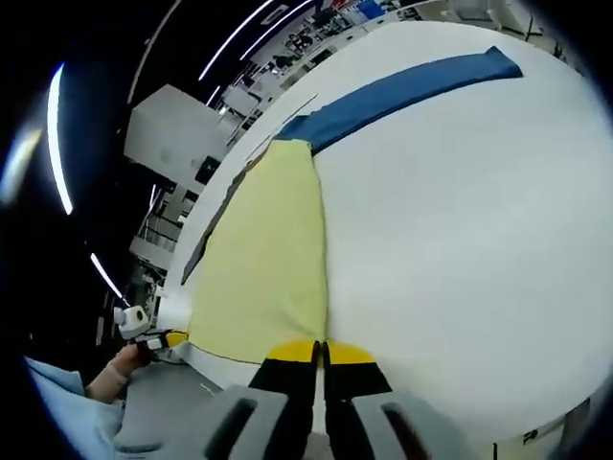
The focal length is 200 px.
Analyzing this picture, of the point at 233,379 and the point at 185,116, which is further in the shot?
the point at 185,116

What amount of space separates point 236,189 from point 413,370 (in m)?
0.486

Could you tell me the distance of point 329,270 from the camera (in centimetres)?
14.7

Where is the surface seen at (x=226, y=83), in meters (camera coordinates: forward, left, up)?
(3.860, 2.504, 4.442)

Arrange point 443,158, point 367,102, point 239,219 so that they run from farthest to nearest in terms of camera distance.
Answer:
point 239,219
point 367,102
point 443,158

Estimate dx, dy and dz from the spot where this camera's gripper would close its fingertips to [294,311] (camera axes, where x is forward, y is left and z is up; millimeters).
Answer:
(21, 28, 3)

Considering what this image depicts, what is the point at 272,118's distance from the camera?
634mm

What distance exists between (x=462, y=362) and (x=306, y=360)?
0.074 metres

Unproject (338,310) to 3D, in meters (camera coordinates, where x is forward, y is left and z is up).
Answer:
(0.127, -0.014, -0.044)

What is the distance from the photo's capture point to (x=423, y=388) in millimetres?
70

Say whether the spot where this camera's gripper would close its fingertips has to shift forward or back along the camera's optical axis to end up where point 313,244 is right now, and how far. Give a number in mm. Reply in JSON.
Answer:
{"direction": "forward", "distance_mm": 39}

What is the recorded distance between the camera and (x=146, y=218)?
402.7 centimetres

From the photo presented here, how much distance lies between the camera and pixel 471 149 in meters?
0.097

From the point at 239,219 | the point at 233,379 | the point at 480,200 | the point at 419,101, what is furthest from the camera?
the point at 239,219

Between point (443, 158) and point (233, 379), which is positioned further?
point (233, 379)

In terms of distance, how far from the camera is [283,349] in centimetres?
9.2

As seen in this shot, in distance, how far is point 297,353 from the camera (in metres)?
0.089

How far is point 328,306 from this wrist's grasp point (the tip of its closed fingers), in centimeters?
1.5

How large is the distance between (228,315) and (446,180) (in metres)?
0.265

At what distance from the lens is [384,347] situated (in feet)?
0.314

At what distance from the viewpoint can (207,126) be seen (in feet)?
7.551

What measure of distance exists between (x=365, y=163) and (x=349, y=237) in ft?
0.242

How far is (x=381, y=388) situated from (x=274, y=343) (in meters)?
0.112

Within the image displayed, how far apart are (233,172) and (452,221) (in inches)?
28.07

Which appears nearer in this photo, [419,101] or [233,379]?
[419,101]

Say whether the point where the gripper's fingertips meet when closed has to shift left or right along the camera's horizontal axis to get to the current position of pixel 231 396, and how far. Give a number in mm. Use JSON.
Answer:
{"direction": "left", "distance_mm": 40}

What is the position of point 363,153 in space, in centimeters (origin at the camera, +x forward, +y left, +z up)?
(17.7, -4.5, 8.7)
